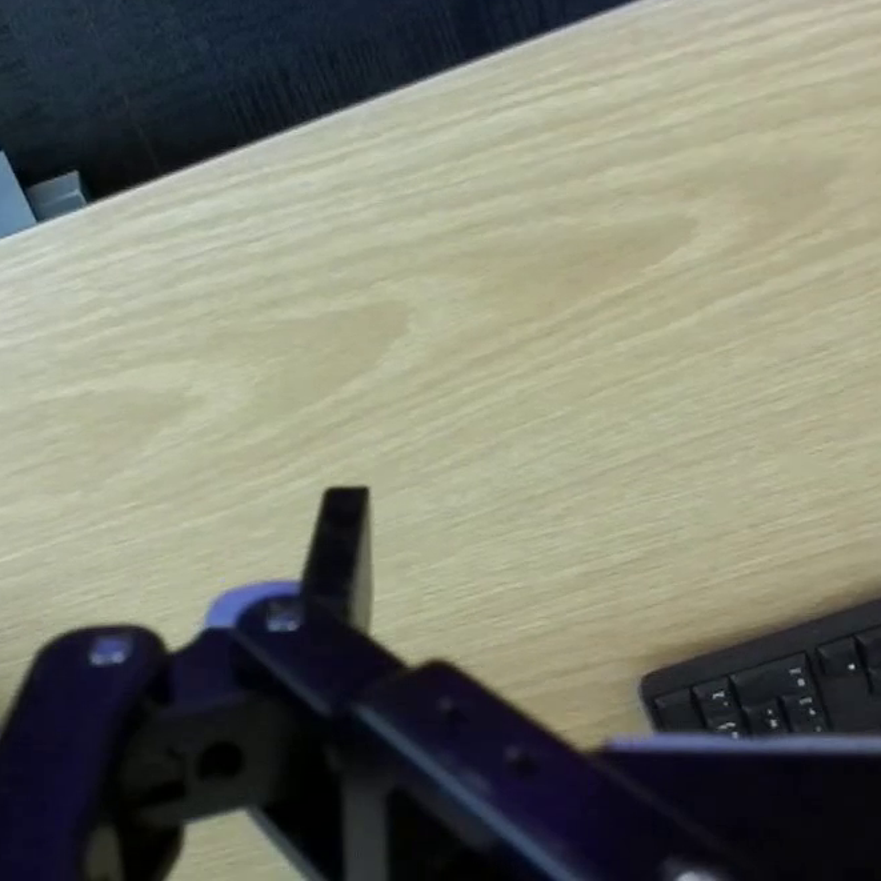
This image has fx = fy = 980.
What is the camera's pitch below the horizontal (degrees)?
66
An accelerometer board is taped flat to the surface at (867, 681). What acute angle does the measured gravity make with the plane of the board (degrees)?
84
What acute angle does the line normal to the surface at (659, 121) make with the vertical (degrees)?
0
